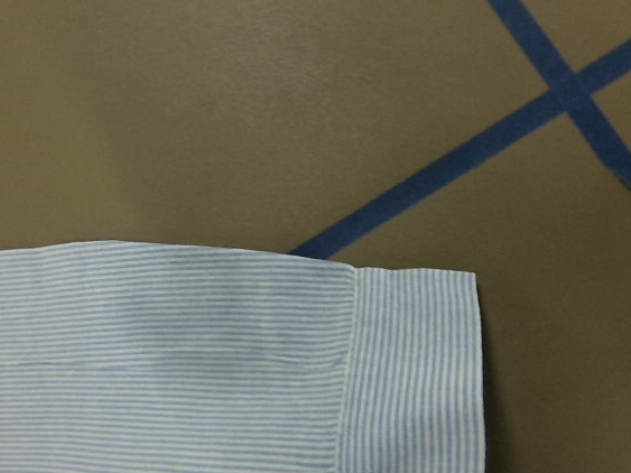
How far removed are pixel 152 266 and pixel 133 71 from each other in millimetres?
87

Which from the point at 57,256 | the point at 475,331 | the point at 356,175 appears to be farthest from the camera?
the point at 57,256

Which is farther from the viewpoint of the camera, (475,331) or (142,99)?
(142,99)

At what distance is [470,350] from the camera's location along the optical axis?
0.597 feet

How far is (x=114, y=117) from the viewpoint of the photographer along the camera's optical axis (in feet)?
0.749

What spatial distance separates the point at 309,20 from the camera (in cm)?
21.5

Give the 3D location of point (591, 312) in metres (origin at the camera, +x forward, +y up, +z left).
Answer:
(0.185, -0.027, -0.098)

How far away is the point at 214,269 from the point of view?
208 millimetres

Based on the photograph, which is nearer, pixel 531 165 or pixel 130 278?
pixel 531 165

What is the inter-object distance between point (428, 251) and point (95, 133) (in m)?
0.153

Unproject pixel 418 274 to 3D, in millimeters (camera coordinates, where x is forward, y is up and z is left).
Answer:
(195, -14, -39)

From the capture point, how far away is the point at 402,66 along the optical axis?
0.205 metres

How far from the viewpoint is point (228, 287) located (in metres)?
0.206

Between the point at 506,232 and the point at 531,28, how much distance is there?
78mm

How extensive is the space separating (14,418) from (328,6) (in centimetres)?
21.8

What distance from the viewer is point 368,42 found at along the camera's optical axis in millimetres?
209

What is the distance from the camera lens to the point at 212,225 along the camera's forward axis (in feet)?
0.705

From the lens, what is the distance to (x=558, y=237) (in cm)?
18.9

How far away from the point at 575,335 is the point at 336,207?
0.099 m

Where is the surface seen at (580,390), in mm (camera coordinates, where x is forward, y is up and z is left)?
(183, -55, -94)

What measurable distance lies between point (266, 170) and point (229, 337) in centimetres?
6.9

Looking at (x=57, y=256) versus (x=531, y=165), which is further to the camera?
(x=57, y=256)

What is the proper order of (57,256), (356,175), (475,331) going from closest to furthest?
1. (475,331)
2. (356,175)
3. (57,256)
